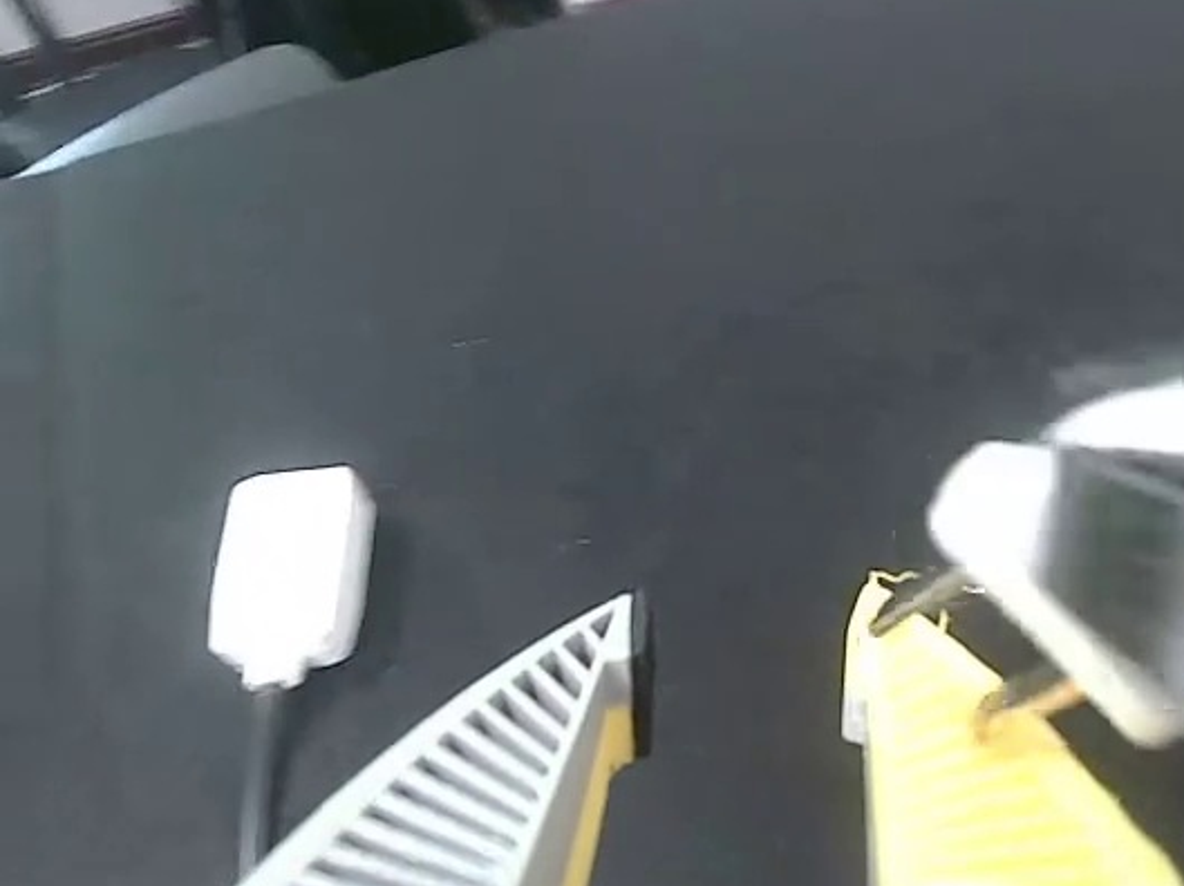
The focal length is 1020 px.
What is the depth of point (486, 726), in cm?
10.1
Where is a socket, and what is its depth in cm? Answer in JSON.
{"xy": [292, 569], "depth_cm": 25.8}
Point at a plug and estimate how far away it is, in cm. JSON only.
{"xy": [1021, 569], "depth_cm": 9.1}
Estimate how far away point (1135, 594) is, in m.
0.079
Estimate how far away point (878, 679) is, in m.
0.113
